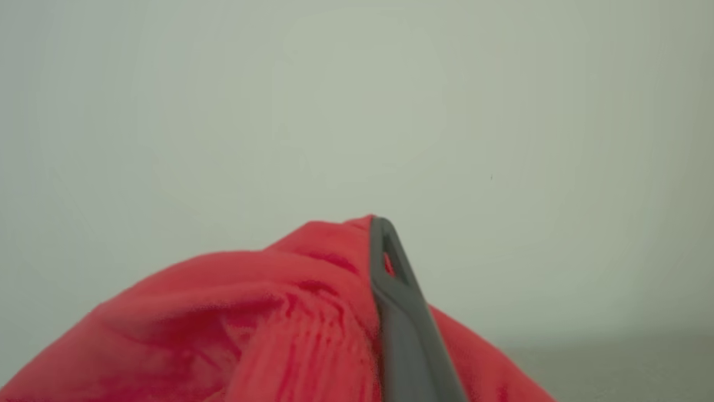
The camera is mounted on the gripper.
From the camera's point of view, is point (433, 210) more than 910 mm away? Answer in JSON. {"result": false}
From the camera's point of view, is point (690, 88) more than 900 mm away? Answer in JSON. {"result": false}
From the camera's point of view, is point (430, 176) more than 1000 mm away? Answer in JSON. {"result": false}
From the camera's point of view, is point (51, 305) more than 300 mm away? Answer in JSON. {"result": true}
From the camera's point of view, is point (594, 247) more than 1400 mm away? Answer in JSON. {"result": false}
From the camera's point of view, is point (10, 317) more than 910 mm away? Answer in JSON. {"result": false}
